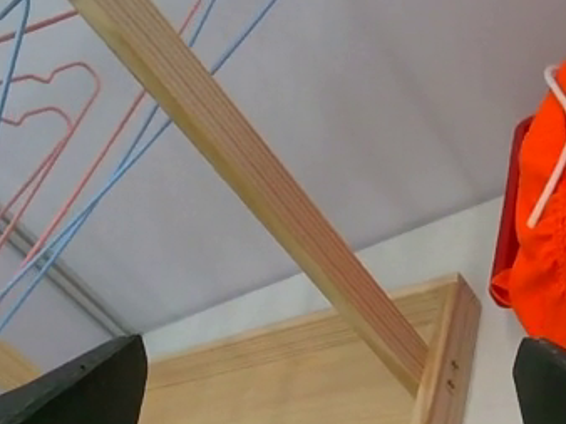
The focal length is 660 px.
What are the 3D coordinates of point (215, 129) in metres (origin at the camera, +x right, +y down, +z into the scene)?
(-0.044, -0.053, 0.446)

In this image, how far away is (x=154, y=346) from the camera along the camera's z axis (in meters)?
1.088

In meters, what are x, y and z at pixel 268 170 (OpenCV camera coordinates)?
(-0.010, -0.029, 0.474)

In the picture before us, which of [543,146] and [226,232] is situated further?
[226,232]

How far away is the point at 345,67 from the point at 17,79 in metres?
0.417

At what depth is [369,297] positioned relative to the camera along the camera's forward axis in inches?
20.46

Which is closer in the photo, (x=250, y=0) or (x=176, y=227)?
(x=250, y=0)

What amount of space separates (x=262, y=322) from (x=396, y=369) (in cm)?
42.1

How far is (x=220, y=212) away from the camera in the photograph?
93.5 cm

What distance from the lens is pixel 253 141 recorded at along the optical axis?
47.1cm

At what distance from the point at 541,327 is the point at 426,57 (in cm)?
37.1

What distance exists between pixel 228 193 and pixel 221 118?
1.518 feet

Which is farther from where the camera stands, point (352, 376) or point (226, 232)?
point (226, 232)

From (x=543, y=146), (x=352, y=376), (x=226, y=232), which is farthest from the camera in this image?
(x=226, y=232)

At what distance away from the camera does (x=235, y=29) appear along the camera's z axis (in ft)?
2.551

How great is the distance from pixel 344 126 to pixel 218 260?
0.302 metres

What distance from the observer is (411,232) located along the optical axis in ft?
2.830

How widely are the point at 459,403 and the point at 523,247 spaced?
0.506 ft

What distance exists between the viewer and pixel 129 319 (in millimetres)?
1124

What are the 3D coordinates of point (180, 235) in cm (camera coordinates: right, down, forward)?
(-15.1, 3.3, 98.2)

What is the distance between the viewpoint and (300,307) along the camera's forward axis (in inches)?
35.24

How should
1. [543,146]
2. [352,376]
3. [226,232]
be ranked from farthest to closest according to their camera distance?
[226,232]
[352,376]
[543,146]

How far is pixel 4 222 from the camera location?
41.47 inches
